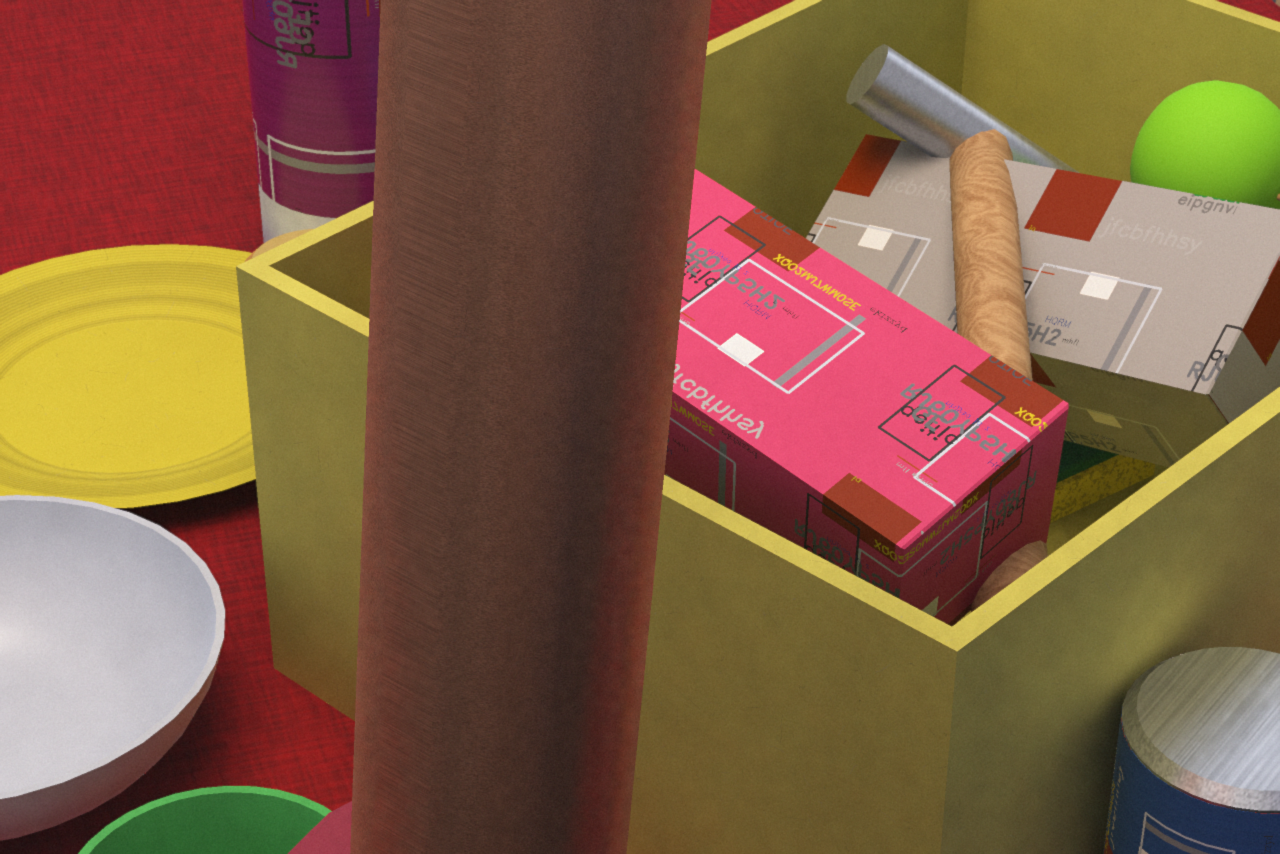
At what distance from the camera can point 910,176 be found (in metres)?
1.051

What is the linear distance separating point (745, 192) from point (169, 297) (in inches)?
10.86

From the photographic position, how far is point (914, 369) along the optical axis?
0.814 m

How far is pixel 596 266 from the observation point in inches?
21.59

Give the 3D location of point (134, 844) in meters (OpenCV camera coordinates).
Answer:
(-0.150, 0.124, 0.801)

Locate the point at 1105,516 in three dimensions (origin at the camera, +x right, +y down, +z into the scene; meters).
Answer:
(0.134, 0.026, 0.779)

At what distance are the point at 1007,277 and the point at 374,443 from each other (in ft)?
1.378

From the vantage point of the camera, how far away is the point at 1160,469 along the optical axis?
1093mm

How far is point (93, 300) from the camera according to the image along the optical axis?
119.1 cm

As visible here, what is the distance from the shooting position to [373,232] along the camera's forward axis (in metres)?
0.569

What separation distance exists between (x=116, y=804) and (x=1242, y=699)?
383 millimetres

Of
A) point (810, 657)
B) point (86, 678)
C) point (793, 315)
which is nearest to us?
point (810, 657)

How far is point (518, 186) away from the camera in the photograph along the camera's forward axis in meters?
0.537

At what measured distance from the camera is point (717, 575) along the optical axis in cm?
78.6

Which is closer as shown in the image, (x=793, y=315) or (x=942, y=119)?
(x=793, y=315)

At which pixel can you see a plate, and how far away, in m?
[124, 376], 1.149 m

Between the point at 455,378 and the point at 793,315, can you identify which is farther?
the point at 793,315

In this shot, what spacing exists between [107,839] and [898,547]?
0.246 meters
